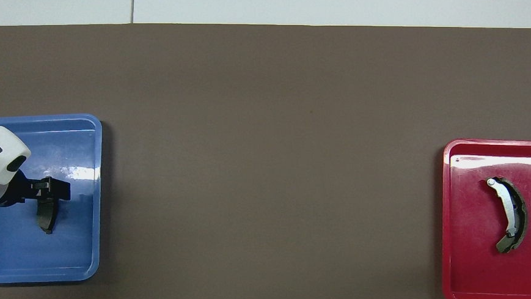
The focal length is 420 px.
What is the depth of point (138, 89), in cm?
88.1
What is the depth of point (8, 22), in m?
0.910
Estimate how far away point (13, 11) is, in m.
0.915
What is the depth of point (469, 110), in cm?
87.9
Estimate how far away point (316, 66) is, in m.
0.888
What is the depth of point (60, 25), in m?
0.905
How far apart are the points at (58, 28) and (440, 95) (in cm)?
83.2
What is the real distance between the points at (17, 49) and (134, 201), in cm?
42.0
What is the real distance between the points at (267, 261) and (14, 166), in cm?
45.7
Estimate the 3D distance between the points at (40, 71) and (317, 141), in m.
0.607
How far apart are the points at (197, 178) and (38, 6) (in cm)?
52.3
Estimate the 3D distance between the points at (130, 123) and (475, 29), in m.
0.759
